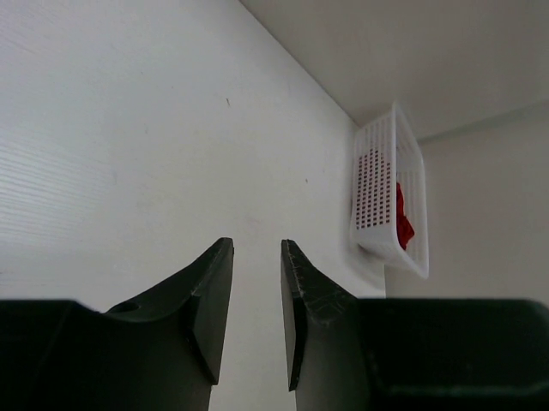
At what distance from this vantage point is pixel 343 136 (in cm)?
73.3

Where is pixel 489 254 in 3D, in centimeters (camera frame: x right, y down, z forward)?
(49.1, 10.2, 73.9)

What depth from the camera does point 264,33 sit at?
0.524m

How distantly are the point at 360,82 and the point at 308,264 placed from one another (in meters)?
0.648

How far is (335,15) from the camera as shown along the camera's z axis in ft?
1.707

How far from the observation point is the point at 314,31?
0.547 meters

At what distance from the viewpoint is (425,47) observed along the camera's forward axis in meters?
0.590

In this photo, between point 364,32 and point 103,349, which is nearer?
point 103,349

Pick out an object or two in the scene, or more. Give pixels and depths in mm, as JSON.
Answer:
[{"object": "basket", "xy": [377, 193], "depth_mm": 669}]

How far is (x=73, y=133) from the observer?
26.8cm

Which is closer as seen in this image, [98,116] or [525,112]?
[98,116]

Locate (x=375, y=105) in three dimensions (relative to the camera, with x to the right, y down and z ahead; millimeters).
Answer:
(239, -230, 748)

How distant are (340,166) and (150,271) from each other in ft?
1.606

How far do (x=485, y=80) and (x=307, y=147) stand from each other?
418 millimetres

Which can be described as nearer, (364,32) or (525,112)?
(364,32)

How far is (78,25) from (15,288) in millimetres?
218

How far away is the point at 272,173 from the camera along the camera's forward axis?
0.492 metres

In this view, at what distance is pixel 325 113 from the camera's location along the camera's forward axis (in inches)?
26.43
